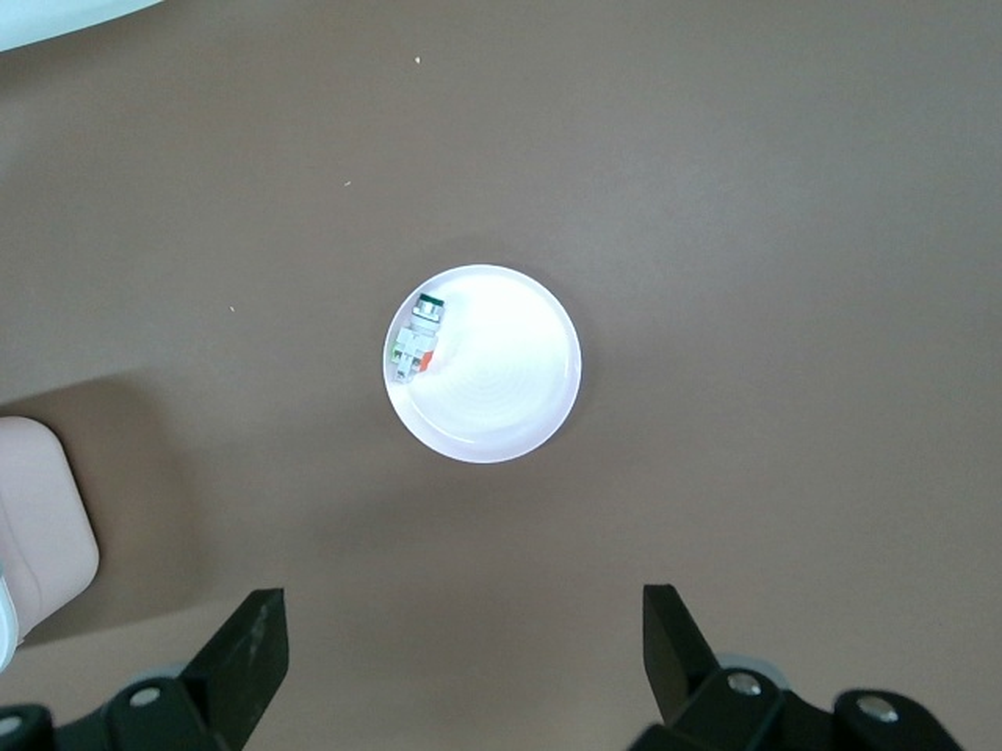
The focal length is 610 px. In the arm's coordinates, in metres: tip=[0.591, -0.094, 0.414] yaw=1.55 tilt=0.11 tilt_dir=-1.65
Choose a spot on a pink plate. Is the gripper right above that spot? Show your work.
Pink plate: at (525, 391)
Spot straight below the gripper: (535, 393)
Gap right in the image ≈ -0.009 m
Gap up in the image ≈ 0.002 m
Image right, in the arm's axes = (cos(yaw), sin(yaw)) = (cos(1.55), sin(1.55)) = (0.021, 1.000)
Image up, in the arm's axes = (-sin(yaw), cos(yaw)) = (-1.000, 0.021)
Move = gap right × image right + gap up × image up = -0.009 × (0.021, 1.000) + 0.002 × (-1.000, 0.021) = (-0.002, -0.009) m
New position = tip + move = (0.591, -0.094) + (-0.002, -0.009) = (0.589, -0.103) m
Distance to move = √((-0.002)² + (-0.009)²) = 0.009 m
Lined up (within 0.02 m)? 0.009 < 0.02, so yes
